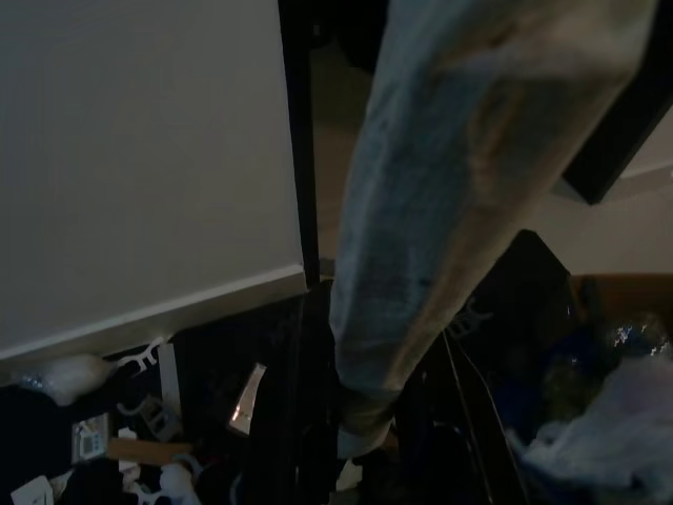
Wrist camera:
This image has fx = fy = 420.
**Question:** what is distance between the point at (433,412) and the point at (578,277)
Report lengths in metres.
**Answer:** approx 0.629 metres

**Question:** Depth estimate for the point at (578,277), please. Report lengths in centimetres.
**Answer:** Approximately 60.2 centimetres.

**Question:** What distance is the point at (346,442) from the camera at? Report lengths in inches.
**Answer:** Maybe 3.4 inches.

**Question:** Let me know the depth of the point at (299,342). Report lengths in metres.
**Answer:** Somewhere near 0.073 metres.

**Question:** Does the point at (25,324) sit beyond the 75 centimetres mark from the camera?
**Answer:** nope

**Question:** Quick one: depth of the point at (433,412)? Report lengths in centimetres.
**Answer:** Roughly 6.6 centimetres from the viewpoint.

